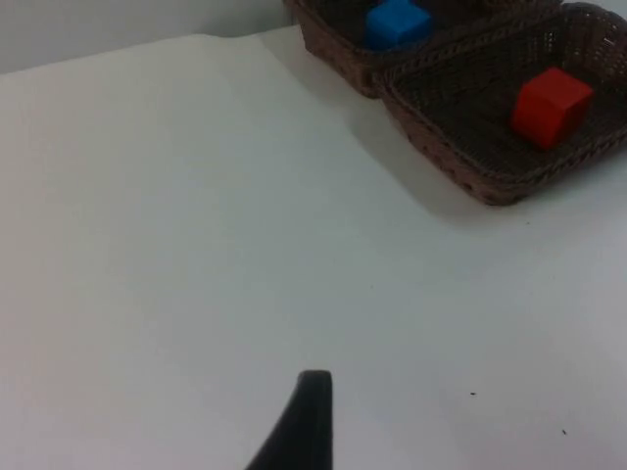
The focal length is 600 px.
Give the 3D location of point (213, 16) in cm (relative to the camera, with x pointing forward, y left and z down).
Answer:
(74.0, 12.8, -28.1)

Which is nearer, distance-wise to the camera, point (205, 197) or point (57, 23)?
point (205, 197)

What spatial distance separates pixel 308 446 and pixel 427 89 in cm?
56.6

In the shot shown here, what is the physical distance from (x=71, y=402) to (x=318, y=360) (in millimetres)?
177

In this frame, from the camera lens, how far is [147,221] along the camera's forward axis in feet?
1.776

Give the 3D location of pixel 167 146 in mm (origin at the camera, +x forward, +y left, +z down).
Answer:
(610, 152, -101)

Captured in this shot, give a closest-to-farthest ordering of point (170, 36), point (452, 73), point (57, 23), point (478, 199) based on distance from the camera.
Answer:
point (478, 199), point (452, 73), point (57, 23), point (170, 36)

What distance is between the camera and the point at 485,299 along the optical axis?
0.485 metres

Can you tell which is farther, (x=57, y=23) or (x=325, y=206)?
(x=57, y=23)

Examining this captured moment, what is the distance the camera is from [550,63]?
26.60 inches

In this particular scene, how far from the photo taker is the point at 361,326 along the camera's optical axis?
468 mm

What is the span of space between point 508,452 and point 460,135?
0.314m

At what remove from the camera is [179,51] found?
72.3 cm

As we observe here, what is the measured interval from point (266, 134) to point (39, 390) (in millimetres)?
324

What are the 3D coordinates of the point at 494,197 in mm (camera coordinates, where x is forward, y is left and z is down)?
(525, -154, -42)

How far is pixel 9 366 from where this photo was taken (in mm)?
445

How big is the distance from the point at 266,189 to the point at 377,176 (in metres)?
0.108

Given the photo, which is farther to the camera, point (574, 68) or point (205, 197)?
point (574, 68)

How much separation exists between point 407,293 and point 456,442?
4.95 inches

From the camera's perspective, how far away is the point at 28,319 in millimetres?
472

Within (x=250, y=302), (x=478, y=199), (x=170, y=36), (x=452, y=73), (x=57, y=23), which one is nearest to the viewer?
(x=250, y=302)

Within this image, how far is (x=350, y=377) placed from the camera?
1.440 ft

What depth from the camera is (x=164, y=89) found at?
26.49 inches
